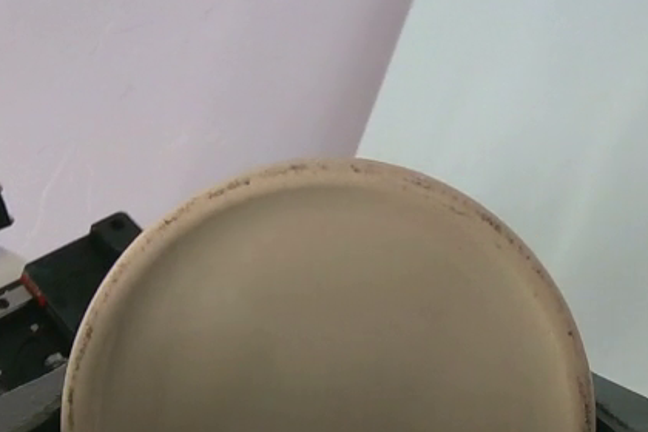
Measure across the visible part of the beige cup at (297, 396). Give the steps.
True span: about 7.5 cm
Edges: (65, 396), (591, 396)
Span in the image = 591 - 65 = 526 px
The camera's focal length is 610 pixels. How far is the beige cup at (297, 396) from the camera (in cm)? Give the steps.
Depth = focal length * true span / span in the image = 610 * 7.5 / 526 = 8.7 cm
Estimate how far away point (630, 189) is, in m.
0.41
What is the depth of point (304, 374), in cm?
8.9
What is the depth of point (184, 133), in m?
0.75
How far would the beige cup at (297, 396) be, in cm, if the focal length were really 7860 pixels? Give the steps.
Depth = focal length * true span / span in the image = 7860 * 7.5 / 526 = 112.1 cm
